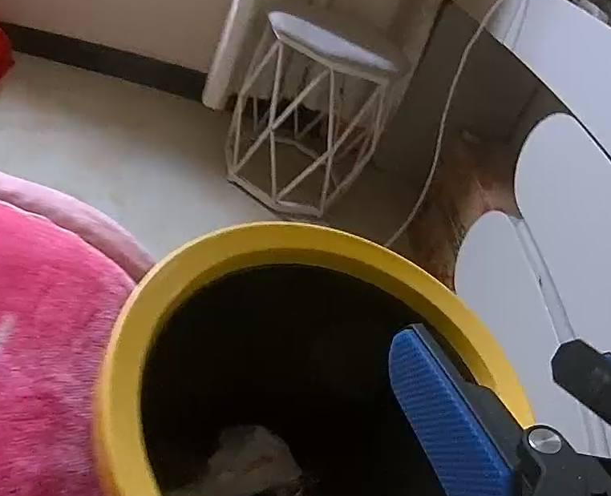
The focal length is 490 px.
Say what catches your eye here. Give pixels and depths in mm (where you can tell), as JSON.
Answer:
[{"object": "white plastic bag", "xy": [247, 471], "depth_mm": 391}, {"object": "white wire stool", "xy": [319, 118]}]

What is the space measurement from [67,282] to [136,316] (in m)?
0.069

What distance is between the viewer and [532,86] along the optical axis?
1.332 m

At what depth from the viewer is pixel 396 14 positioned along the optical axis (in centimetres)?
121.3

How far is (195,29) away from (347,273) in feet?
3.966

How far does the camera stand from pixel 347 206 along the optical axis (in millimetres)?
1345

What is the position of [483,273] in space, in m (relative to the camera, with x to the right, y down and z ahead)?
(0.306, 0.047, 0.802)

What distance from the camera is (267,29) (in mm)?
1085

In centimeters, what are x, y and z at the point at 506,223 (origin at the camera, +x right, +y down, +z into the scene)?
(33.7, -3.4, 77.4)

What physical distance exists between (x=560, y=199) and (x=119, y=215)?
2.814ft

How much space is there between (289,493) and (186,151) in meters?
1.023

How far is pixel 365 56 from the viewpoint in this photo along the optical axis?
977mm

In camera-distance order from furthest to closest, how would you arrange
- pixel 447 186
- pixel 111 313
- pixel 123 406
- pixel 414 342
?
pixel 447 186, pixel 111 313, pixel 123 406, pixel 414 342

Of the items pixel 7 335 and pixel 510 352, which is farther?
pixel 510 352

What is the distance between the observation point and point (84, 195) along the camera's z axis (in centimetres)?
100.9

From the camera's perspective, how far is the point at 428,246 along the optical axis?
1.228 metres

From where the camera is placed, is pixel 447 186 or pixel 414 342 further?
pixel 447 186

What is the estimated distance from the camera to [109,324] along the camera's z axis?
271 millimetres
